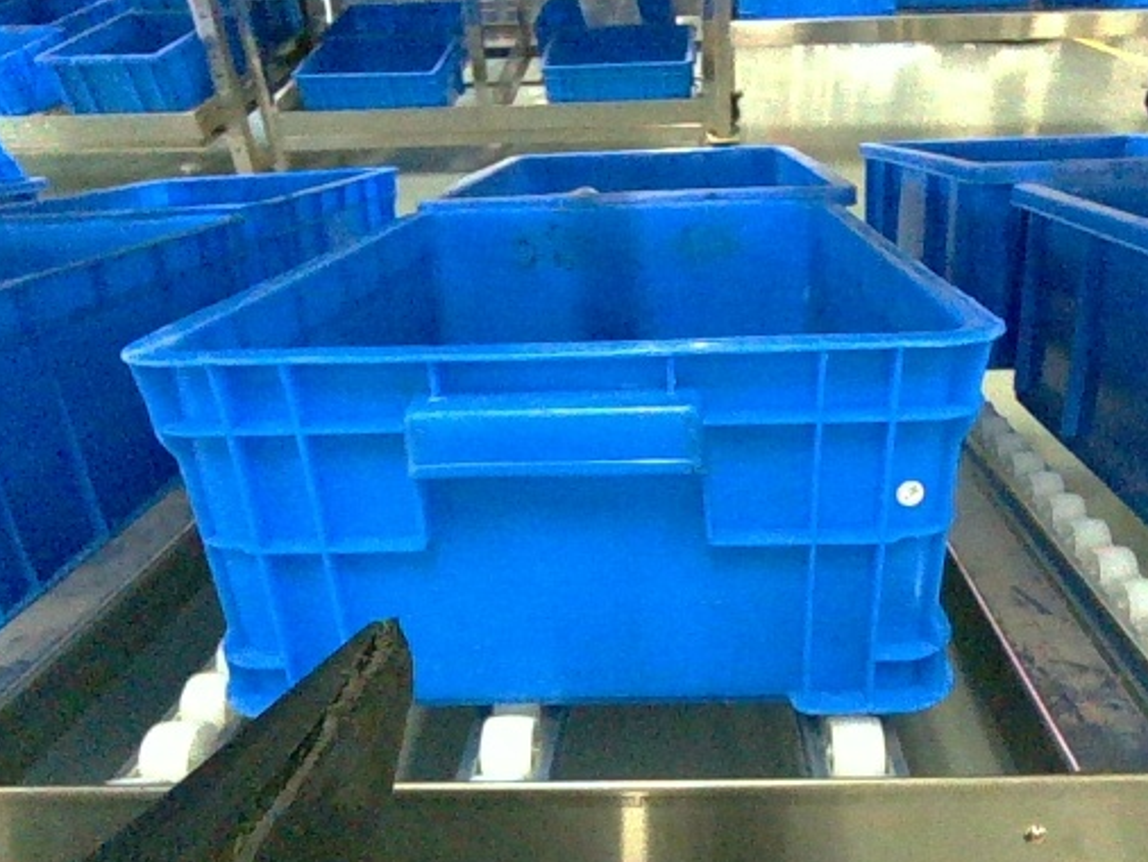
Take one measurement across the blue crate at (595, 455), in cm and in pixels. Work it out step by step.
Physical span ≈ 29.0 cm
Endpoints: (178, 455), (956, 455)
Apparent span = 956 − 178 = 778 px
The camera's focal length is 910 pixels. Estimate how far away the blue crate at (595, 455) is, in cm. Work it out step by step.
Depth = focal length × physical span / apparent span = 910 × 29.0 / 778 = 33.9 cm
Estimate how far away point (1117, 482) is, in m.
0.587
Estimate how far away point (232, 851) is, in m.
0.068
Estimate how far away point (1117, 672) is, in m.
0.369
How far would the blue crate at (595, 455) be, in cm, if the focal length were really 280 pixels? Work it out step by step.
Depth = focal length × physical span / apparent span = 280 × 29.0 / 778 = 10.4 cm
